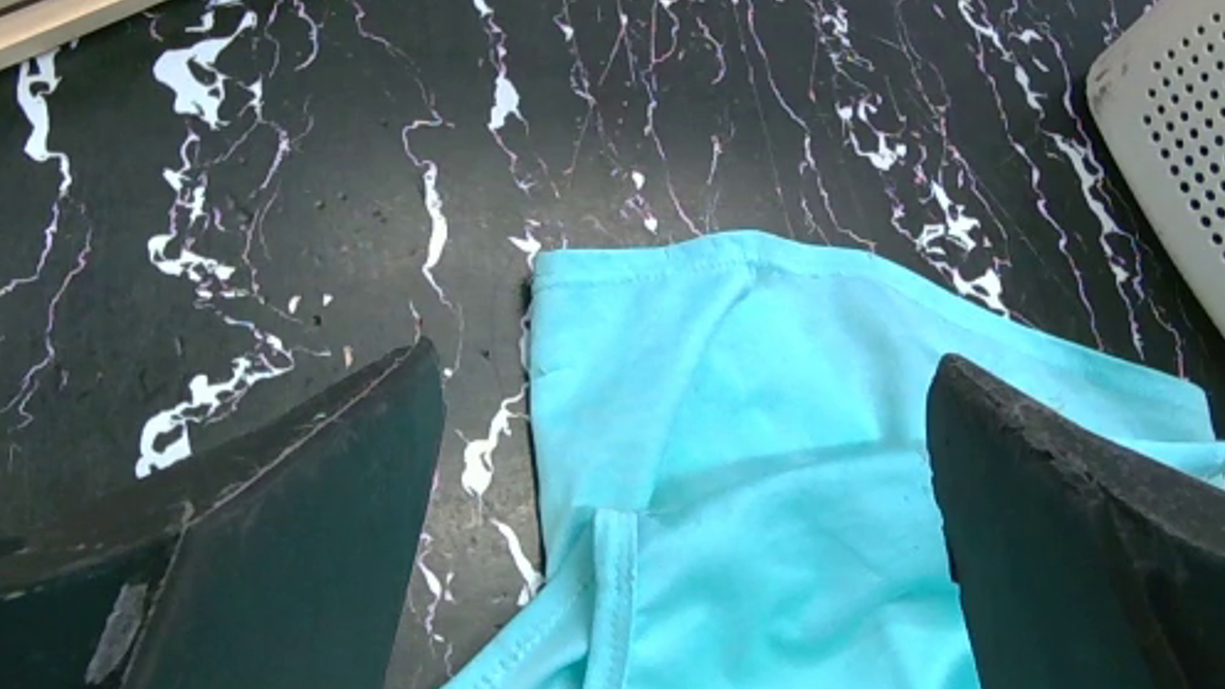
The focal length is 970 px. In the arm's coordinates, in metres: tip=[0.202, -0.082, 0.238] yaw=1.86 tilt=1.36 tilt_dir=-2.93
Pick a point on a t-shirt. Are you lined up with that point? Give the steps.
T-shirt: at (739, 653)
Where the gripper would land if it went straight down: (461, 575)
Gap right in the image: about 0.094 m
Gap up in the image: about -0.024 m
Image right, in the arm's axes = (cos(yaw), sin(yaw)) = (cos(1.86), sin(1.86)) = (-0.285, 0.958)
Image up, in the arm's axes = (-sin(yaw), cos(yaw)) = (-0.958, -0.285)
Move = gap right * image right + gap up * image up = 0.094 * (-0.285, 0.958) + (-0.024) * (-0.958, -0.285) = (-0.004, 0.097) m
Goal = tip + move = (0.202, -0.082) + (-0.004, 0.097) = (0.198, 0.015) m
Length of the move = sqrt((-0.004)^2 + 0.097^2) = 0.097 m
Lined up (within 0.02 m)? 0.097 >= 0.02, so no
